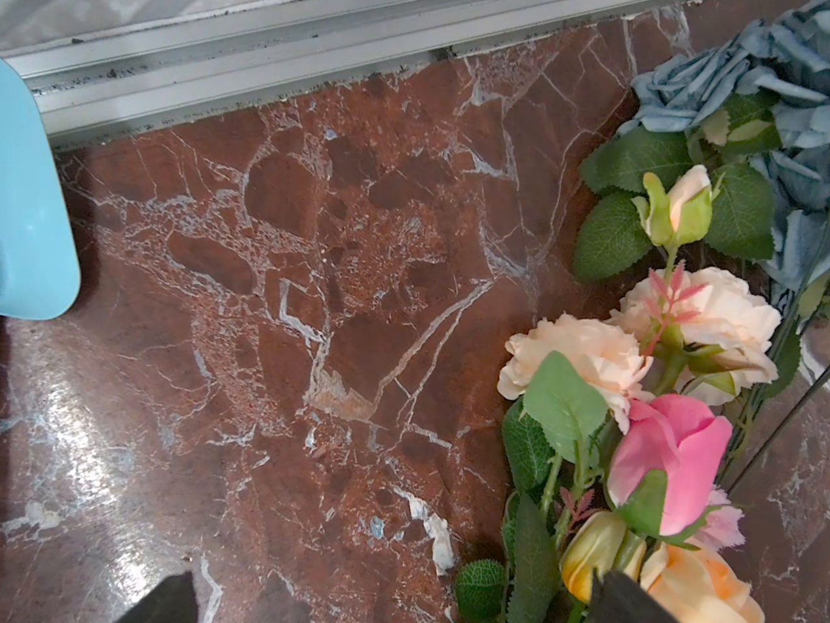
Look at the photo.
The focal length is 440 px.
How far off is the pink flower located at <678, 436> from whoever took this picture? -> 0.180 m
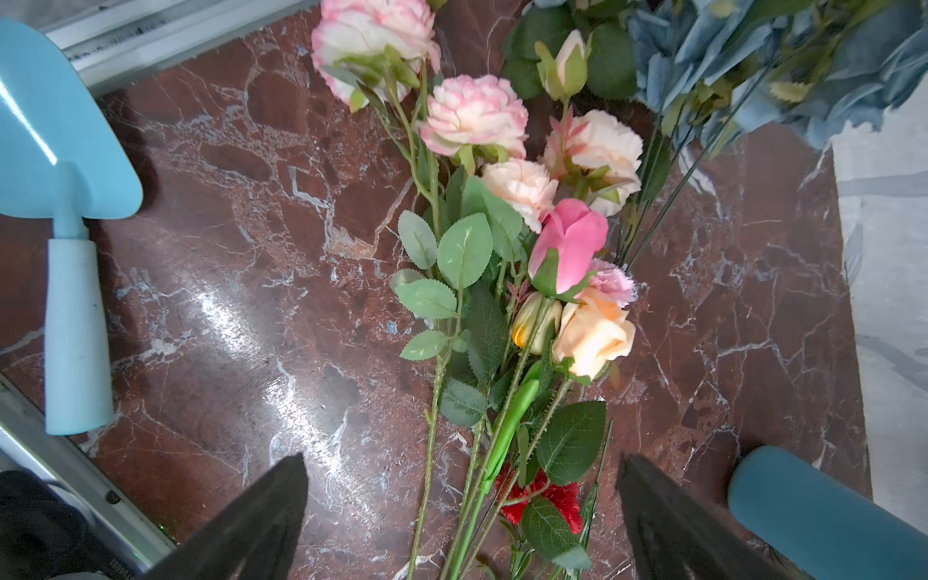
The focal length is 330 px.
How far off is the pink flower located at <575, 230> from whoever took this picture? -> 0.196 m
